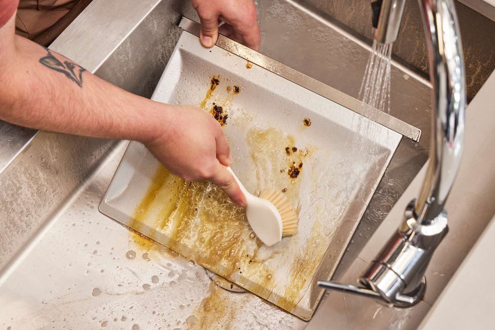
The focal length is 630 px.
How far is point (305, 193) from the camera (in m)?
1.070
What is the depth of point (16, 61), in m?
0.886
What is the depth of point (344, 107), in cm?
106.0
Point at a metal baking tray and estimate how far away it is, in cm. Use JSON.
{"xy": [258, 165], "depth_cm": 109.9}
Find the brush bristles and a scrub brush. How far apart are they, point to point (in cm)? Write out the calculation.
Brush bristles: pixel (282, 210), depth ≈ 105.1 cm
Scrub brush: pixel (269, 214), depth ≈ 102.9 cm
Difference across the image ≈ 2.4 cm
Depth difference = 105.1 - 102.9 = 2.2 cm
Total distance = √(difference across the image² + depth difference²) = √(2.4² + 2.2²) = 3.3 cm
